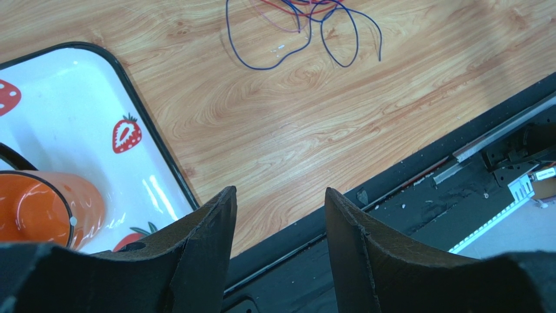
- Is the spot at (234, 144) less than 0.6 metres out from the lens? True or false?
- true
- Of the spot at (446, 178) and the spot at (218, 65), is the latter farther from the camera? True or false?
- false
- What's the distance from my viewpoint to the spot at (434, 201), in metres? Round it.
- 0.42 metres
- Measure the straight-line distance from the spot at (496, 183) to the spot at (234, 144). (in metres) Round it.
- 0.42 metres
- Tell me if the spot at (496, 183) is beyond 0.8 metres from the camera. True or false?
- false
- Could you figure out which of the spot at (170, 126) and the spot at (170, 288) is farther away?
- the spot at (170, 126)
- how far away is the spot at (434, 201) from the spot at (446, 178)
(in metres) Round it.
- 0.04 metres
